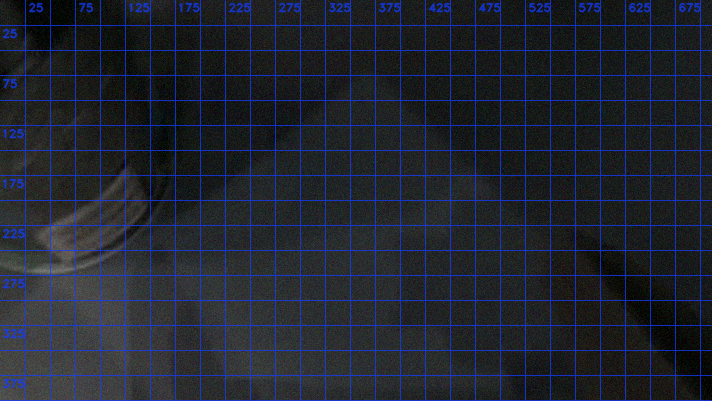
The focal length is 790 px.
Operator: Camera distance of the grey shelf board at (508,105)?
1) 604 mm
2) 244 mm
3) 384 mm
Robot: 2
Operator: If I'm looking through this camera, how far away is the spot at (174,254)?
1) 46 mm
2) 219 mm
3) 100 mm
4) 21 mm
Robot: 2
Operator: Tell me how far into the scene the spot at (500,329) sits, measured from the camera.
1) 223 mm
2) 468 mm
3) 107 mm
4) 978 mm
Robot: 1
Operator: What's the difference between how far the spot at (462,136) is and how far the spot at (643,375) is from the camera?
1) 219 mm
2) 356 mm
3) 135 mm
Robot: 3
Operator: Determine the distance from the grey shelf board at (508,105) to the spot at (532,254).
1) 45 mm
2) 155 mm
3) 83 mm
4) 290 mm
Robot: 1
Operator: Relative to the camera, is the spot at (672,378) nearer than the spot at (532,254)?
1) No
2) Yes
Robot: 2
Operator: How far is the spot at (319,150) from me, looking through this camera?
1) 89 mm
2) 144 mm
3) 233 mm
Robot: 3
